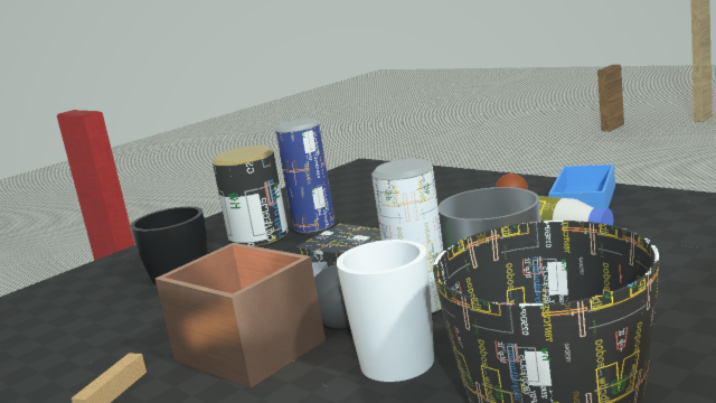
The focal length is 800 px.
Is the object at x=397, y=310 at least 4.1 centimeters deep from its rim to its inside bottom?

yes

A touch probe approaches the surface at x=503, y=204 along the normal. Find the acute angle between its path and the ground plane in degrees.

0°

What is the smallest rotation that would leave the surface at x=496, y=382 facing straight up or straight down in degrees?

82°

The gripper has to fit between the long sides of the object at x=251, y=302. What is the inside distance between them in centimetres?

7.7 centimeters

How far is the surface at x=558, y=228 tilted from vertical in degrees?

4°

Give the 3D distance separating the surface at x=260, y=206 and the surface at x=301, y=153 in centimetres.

7.9 centimeters

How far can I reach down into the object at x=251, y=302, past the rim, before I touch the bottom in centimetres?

7.3 centimeters

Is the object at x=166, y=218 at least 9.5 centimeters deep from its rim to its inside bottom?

no

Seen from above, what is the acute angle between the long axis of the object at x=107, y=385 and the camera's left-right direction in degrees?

68°

